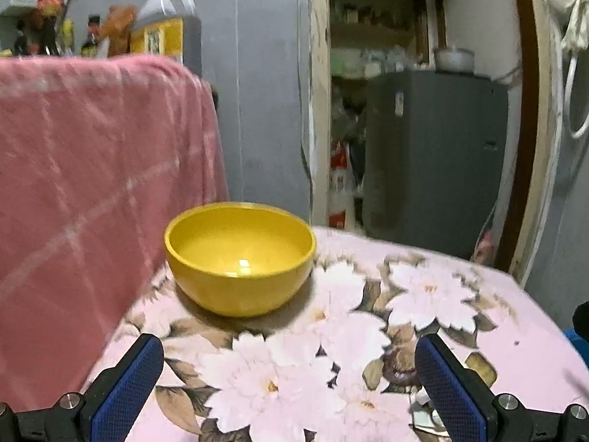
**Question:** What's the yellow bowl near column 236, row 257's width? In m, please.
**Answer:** 0.116 meters

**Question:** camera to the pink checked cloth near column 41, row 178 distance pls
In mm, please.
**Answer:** 138 millimeters

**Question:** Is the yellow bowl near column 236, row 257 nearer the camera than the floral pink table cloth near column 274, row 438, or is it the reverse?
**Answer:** The floral pink table cloth

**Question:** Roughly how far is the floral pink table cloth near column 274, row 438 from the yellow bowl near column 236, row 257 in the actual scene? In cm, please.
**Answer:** 19.9 centimeters

